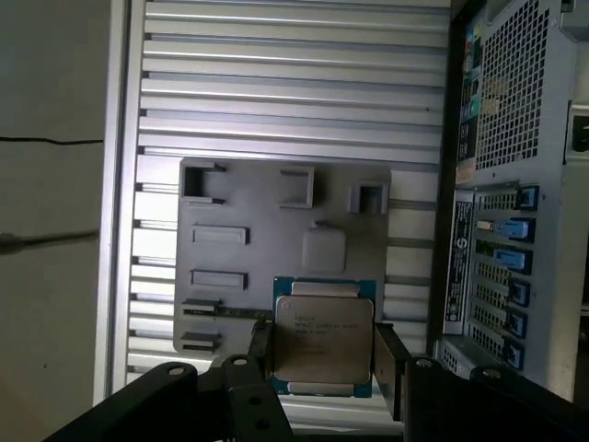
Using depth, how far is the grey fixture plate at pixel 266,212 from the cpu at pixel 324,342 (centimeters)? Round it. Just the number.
23
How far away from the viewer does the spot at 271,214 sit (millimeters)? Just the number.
375
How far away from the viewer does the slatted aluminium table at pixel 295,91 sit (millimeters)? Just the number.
376
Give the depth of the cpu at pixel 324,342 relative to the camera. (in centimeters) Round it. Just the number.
16
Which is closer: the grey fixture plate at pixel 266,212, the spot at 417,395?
spot at 417,395
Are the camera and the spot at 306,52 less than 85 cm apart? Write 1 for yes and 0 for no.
1
